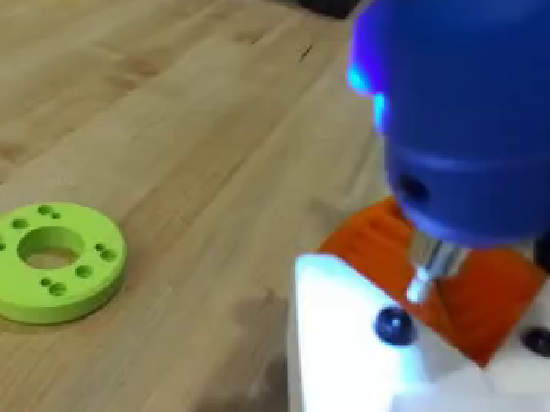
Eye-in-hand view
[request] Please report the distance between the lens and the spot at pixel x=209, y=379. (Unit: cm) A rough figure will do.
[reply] approx. 32cm
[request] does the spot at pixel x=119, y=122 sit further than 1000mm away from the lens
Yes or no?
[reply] no
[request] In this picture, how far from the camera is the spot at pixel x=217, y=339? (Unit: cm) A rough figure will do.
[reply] approx. 34cm
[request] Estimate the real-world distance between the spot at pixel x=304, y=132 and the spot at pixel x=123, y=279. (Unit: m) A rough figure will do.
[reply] approx. 0.25m
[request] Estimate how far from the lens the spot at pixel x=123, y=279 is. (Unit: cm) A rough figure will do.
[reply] approx. 36cm
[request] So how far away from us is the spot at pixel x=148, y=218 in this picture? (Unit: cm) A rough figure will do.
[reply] approx. 41cm
